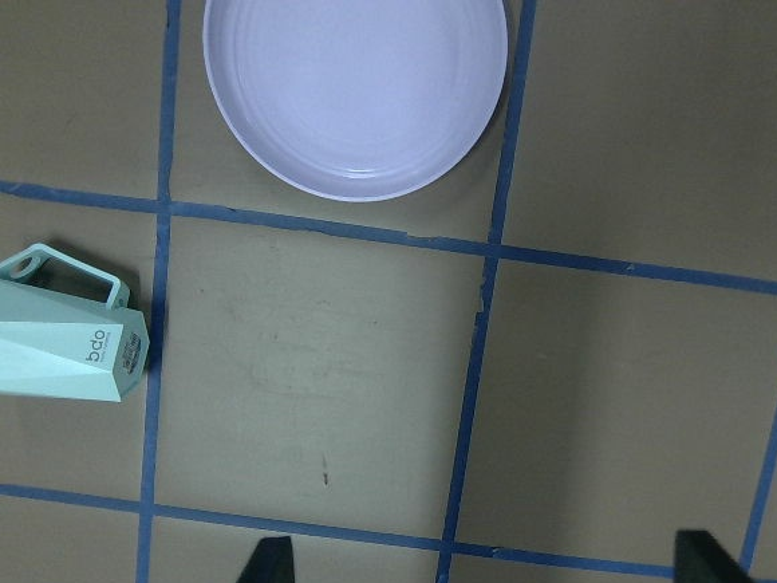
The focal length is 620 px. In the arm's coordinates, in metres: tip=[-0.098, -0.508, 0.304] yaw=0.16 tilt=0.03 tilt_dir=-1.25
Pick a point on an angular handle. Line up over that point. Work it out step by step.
Angular handle: at (34, 257)
Going straight down, the gripper lands at: (449, 343)
Offset right in the image ≈ -0.301 m
Offset up in the image ≈ 0.072 m
Image right, in the arm's axes = (cos(yaw), sin(yaw)) = (cos(0.16), sin(0.16)) = (0.987, 0.159)
Image up, in the arm's axes = (-sin(yaw), cos(yaw)) = (-0.159, 0.987)
Move = offset right × image right + offset up × image up = -0.301 × (0.987, 0.159) + 0.072 × (-0.159, 0.987) = (-0.309, 0.023) m
Goal = tip + move = (-0.098, -0.508) + (-0.309, 0.023) = (-0.407, -0.485) m
Distance to move = √((-0.309)² + 0.023²) = 0.310 m
Lined up already (within 0.02 m)? 0.310 ≥ 0.02, so no
